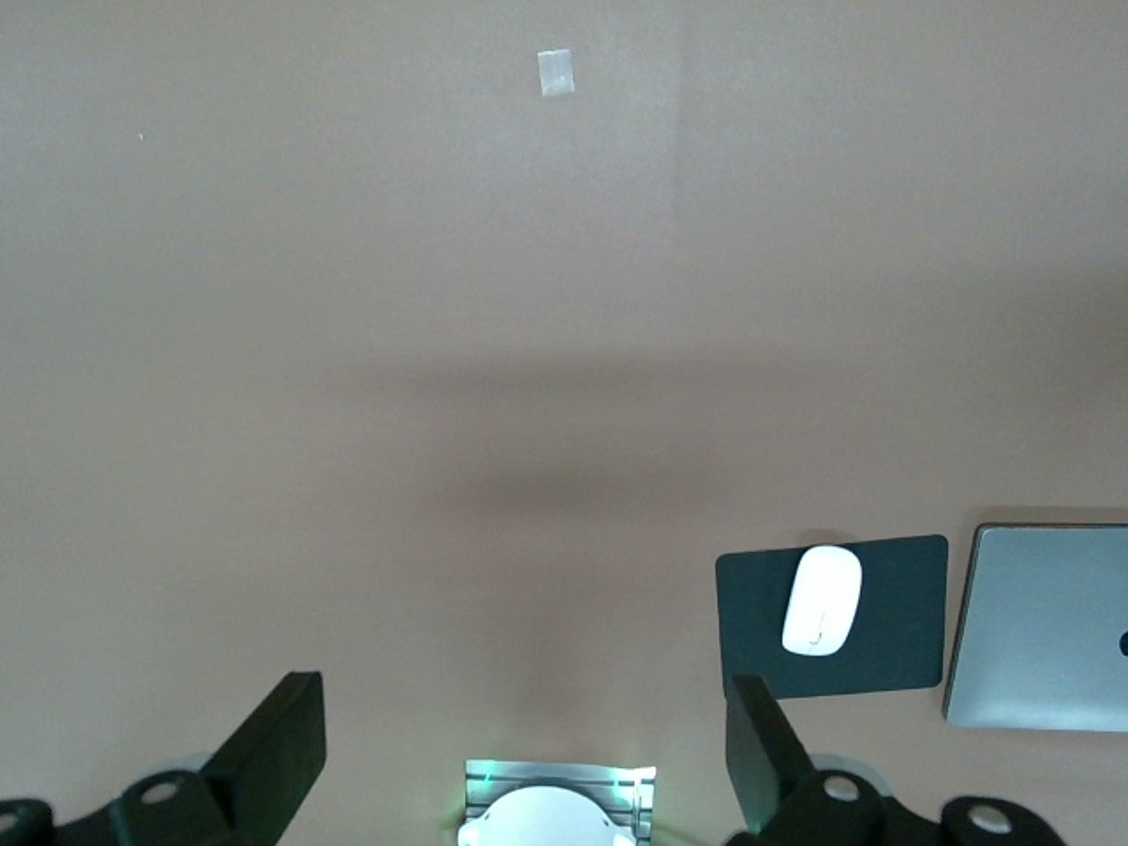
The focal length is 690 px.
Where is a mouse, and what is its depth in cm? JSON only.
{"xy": [829, 577], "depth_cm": 60.0}
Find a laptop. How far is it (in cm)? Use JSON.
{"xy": [1040, 661], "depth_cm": 62.4}
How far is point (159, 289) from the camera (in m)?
0.570
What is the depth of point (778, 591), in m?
0.623
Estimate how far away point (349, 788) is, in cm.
72.5
